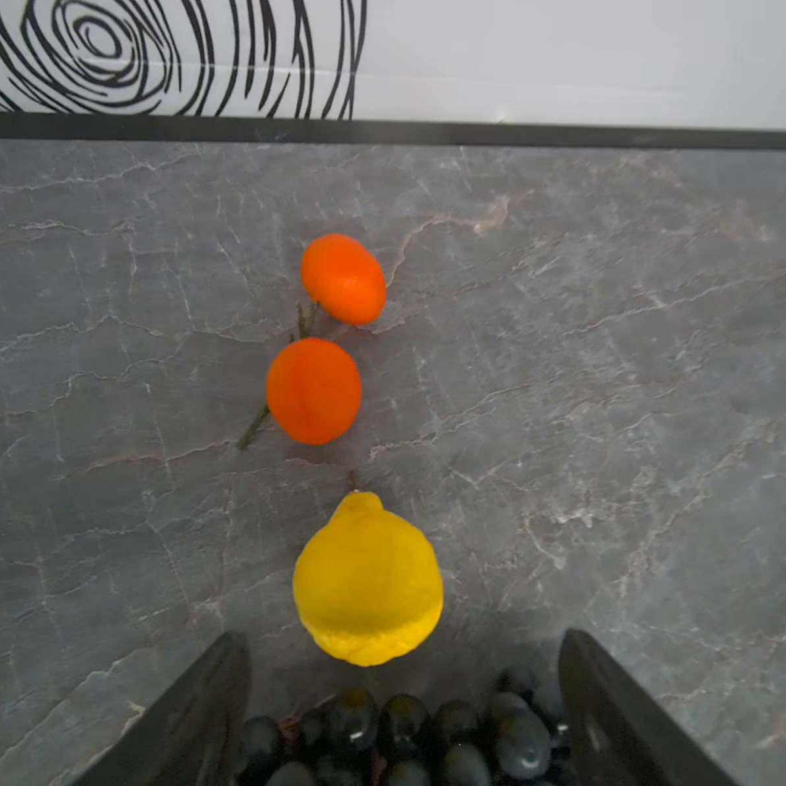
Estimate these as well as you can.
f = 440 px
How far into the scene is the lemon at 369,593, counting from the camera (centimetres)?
14.7 cm
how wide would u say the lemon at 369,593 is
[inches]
2.1 in
